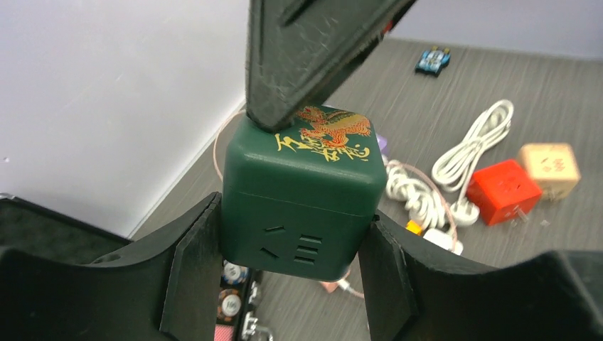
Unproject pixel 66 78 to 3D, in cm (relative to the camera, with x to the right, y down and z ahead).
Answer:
(-34.9, -13.8, 45.0)

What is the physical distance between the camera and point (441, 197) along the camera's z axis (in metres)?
0.427

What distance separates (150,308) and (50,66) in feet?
1.707

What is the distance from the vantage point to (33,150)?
44.4 cm

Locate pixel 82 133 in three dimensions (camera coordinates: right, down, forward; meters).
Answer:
(-0.352, -0.060, 0.489)

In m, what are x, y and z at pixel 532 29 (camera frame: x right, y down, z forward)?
(0.461, -0.283, 0.606)

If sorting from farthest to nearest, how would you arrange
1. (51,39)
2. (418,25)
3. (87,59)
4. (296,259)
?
(418,25) > (87,59) > (51,39) > (296,259)

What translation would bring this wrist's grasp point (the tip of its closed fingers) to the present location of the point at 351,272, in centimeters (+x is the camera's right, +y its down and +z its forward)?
(7.6, 12.8, 29.4)

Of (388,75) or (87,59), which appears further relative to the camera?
(388,75)

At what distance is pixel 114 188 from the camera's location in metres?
0.558

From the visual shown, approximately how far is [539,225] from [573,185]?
66mm

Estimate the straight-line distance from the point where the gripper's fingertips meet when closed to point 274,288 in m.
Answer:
0.351

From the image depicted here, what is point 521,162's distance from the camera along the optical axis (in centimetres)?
42.1

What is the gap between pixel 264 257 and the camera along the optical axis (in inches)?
4.90

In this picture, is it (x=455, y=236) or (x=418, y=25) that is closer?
(x=455, y=236)

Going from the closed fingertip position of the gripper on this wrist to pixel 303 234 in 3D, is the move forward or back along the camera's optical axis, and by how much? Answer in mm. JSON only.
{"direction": "back", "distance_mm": 33}

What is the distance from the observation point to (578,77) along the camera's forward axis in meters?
0.531

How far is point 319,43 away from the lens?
103 millimetres

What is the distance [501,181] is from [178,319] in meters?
0.437

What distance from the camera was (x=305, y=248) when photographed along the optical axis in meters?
0.121

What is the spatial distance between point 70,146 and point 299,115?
50.8cm

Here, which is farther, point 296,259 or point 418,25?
point 418,25

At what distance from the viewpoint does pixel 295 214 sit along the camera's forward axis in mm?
111

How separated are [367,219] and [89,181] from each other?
0.561 m

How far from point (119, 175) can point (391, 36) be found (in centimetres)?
66.1

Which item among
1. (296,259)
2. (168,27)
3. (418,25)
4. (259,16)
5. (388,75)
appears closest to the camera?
(259,16)

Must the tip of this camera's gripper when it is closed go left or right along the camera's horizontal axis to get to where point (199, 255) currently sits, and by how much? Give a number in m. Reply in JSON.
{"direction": "left", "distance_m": 0.029}
